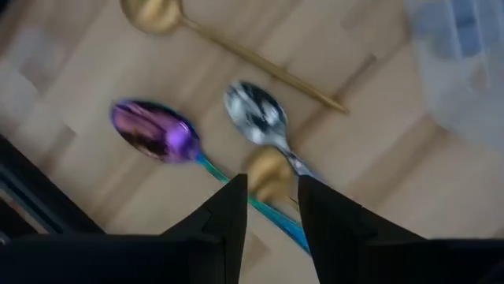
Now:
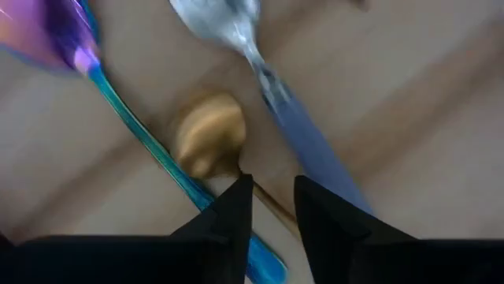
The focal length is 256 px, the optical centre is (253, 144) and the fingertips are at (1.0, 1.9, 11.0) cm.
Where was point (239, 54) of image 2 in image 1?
[278, 148]
